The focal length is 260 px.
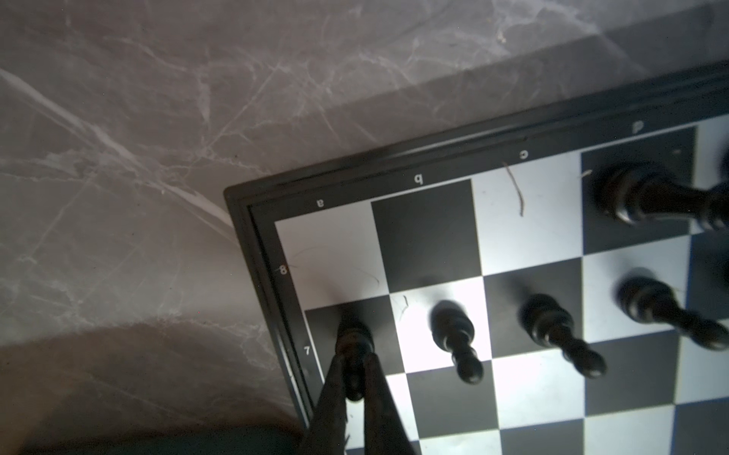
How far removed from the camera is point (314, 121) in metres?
0.105

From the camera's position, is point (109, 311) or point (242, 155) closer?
point (242, 155)

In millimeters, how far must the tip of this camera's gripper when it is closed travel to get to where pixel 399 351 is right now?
22

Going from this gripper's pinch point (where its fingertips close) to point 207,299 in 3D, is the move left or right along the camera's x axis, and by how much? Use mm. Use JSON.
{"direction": "left", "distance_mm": 73}

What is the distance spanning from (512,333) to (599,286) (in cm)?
3.5

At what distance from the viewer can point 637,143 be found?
8.3cm

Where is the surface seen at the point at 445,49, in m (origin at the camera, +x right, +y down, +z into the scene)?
(0.034, -0.062, 0.097)

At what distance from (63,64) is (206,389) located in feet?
0.514

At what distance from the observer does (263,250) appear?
3.85 inches

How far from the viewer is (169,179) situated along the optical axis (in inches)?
4.48

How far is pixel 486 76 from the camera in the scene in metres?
0.098

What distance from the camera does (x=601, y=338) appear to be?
10.0 cm

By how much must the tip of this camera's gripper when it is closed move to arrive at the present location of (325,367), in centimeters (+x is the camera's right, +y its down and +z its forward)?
(-1.2, 0.7, 1.6)

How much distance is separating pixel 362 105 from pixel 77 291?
16.7 cm

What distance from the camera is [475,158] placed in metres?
0.086

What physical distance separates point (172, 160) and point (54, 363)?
5.37 inches

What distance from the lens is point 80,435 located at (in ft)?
0.508

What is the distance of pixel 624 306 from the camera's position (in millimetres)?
94

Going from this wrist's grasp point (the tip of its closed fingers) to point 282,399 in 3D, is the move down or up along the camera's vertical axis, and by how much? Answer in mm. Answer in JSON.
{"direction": "down", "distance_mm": 41}

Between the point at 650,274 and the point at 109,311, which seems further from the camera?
the point at 109,311

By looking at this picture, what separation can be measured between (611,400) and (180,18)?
0.743 ft

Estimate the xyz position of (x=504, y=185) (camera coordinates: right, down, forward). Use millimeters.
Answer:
(51, -12, 88)

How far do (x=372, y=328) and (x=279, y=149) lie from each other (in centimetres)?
8.0

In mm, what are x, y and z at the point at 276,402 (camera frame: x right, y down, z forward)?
(-44, 93, 142)
